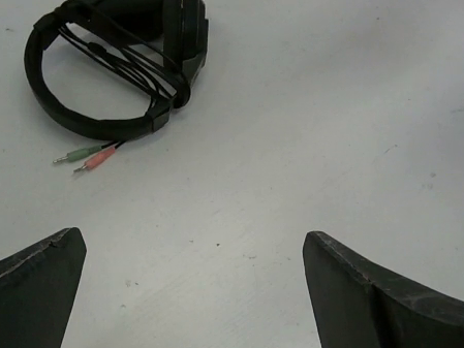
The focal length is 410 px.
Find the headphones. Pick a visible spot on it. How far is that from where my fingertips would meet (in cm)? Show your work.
Where the fingertips would meet: pixel (191, 239), depth ~ 14.9 cm
Headphones: pixel (127, 13), depth ~ 40.8 cm
Forward = object depth - fingertip depth = 40.8 - 14.9 = 25.9 cm
Right of the fingertips ~ -7.4 cm
Down from the fingertips ~ -19.9 cm
Total distance = sqrt(forward**2 + right**2 + down**2) = sqrt(25.9**2 + (-7.4)**2 + (-19.9)**2) = 33.5 cm
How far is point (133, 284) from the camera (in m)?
0.345
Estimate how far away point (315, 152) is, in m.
0.423
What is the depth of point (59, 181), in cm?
38.1
